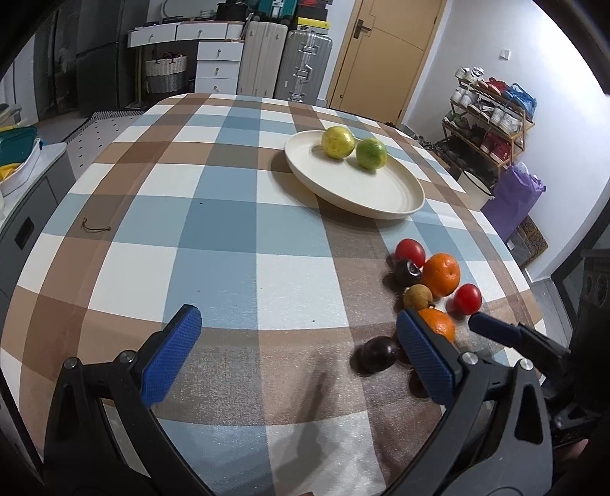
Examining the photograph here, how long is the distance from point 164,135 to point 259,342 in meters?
0.378

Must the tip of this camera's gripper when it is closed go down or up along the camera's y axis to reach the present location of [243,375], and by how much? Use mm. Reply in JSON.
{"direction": "down", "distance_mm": 59}

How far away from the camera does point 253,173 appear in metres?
0.304

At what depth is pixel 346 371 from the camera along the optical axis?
6.16 inches

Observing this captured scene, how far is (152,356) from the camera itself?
67 millimetres

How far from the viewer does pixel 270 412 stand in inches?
4.91

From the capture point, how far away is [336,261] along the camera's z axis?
0.232 metres

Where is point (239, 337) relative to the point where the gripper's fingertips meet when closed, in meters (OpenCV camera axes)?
(-0.043, 0.038, 0.028)

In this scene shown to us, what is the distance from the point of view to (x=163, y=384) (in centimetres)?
6.7

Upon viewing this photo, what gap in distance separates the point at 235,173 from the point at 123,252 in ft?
0.577

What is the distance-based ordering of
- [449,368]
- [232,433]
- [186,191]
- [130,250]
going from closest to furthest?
[449,368] < [232,433] < [130,250] < [186,191]

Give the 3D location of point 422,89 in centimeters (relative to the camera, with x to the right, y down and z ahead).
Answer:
(159.4, -191.2, 224.8)

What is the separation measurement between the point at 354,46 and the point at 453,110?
4.324 feet

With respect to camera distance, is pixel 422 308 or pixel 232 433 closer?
pixel 232 433

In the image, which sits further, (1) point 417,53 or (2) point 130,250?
(1) point 417,53

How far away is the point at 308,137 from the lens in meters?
0.378

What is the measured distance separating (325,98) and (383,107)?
781mm

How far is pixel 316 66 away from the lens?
65.14 inches

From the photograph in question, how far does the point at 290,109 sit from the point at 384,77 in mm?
2550

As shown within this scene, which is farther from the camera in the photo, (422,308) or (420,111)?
(420,111)

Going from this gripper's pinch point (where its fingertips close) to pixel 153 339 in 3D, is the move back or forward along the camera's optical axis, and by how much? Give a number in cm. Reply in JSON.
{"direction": "back", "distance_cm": 5.5}

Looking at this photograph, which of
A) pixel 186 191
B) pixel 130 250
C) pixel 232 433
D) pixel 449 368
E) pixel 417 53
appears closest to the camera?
pixel 449 368

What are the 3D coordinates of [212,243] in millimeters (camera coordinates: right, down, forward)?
(-81, 4, 211)

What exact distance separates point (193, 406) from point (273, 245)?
160mm

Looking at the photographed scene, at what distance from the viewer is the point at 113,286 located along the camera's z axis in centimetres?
15.1

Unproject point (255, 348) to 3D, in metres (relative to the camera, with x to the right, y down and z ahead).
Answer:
(-0.031, 0.080, 0.155)

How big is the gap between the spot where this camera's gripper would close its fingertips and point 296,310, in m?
0.059
